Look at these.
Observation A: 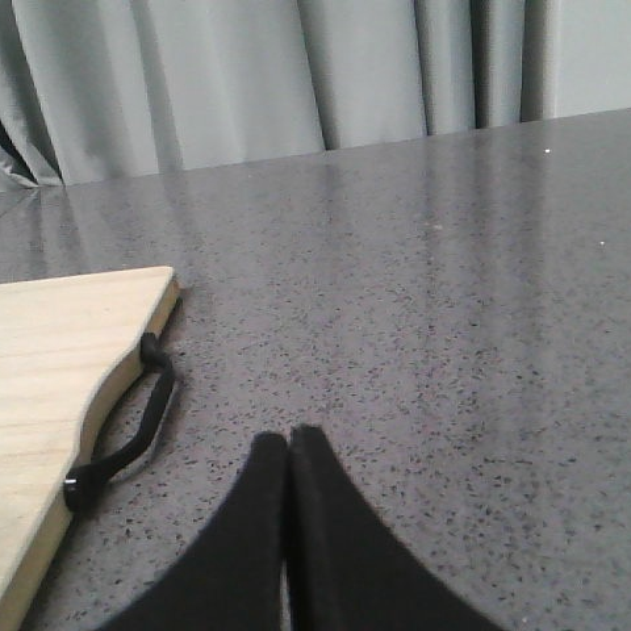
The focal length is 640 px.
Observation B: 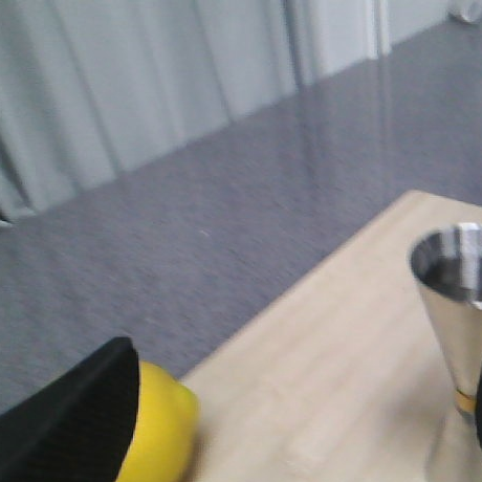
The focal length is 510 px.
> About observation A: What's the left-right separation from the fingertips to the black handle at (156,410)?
Left: 5.6 centimeters.
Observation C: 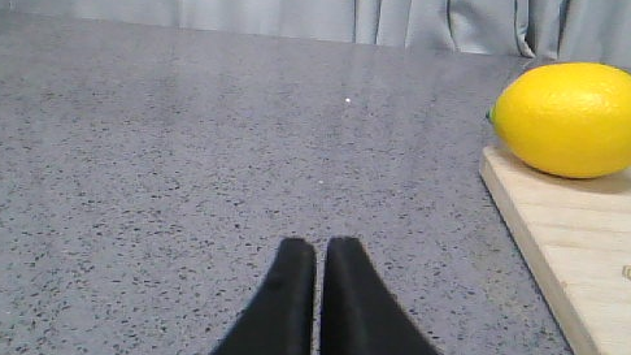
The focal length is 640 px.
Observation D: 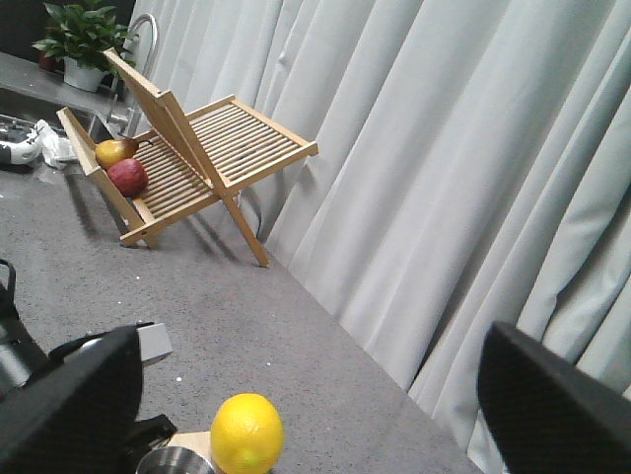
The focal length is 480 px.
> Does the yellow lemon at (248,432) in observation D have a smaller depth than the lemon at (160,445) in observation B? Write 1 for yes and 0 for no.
0
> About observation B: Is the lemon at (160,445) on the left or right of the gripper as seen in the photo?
Left.
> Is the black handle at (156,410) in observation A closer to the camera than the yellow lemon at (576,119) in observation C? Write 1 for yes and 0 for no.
1
